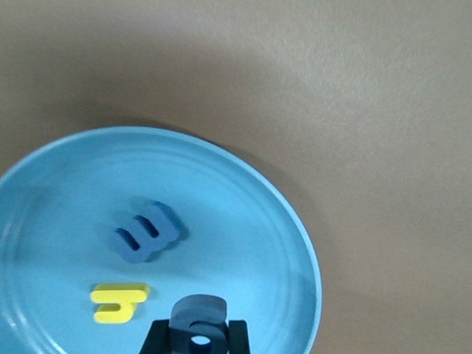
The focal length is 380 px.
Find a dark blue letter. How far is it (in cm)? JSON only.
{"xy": [201, 333], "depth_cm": 14.3}
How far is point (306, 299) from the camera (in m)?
0.215
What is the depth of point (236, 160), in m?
0.185
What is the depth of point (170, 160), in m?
0.199
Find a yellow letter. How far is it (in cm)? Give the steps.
Pixel: (119, 304)
Opposite edges: (119, 284), (121, 323)
Span in pixels = sqrt((121 - 119)^2 + (323 - 284)^2) = 39 px
Real span: about 2.4 cm
Distance = focal length * real span / span in pixels = 380 * 2.4 / 39 = 23.4 cm
